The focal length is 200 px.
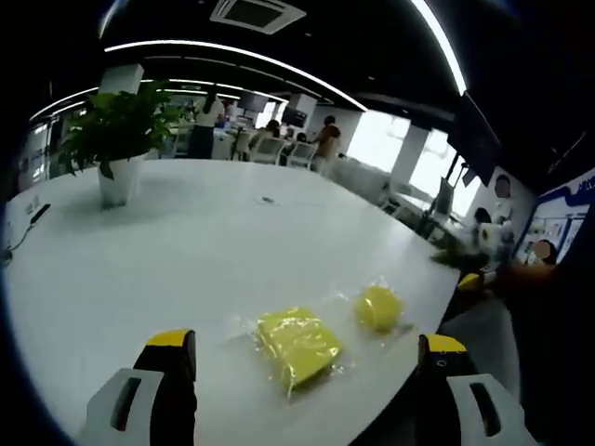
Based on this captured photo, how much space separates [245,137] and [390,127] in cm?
382.9

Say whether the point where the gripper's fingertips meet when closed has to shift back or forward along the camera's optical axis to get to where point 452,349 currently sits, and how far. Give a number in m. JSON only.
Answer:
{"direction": "back", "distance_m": 0.051}

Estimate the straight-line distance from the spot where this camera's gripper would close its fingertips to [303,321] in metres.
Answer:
0.10

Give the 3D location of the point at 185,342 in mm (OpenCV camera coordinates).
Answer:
(-66, 53, 81)

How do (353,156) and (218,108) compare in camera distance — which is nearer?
(218,108)

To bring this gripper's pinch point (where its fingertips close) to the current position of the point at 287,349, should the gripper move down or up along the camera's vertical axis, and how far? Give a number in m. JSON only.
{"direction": "down", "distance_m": 0.059}

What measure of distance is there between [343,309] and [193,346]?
26.2cm

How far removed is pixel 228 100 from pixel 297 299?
24.401 ft

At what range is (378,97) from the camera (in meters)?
3.40

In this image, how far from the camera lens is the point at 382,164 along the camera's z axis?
183.51 inches

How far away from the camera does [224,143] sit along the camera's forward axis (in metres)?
2.53

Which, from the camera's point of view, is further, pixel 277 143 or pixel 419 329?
pixel 277 143

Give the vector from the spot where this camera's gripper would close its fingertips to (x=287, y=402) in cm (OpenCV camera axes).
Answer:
(-1.9, 12.1, 3.7)

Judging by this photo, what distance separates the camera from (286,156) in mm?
3096

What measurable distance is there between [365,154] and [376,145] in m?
0.41

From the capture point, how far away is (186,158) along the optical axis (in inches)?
88.75

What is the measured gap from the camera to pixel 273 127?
2348 mm

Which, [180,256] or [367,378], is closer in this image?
[367,378]

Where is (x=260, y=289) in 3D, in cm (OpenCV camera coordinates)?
(-7.3, 7.1, 29.6)

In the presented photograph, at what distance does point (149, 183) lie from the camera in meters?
0.47

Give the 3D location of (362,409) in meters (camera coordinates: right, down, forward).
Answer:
(0.066, 0.200, 0.169)

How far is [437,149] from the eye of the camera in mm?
3535

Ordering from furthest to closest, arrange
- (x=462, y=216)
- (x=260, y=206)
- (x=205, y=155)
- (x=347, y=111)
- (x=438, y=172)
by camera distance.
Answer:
(x=347, y=111) → (x=438, y=172) → (x=462, y=216) → (x=205, y=155) → (x=260, y=206)

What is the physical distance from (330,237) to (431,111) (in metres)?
4.21

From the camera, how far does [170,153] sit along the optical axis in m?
2.18

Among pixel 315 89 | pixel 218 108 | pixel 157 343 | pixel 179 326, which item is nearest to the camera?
pixel 157 343

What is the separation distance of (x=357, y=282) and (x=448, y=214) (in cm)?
108.4
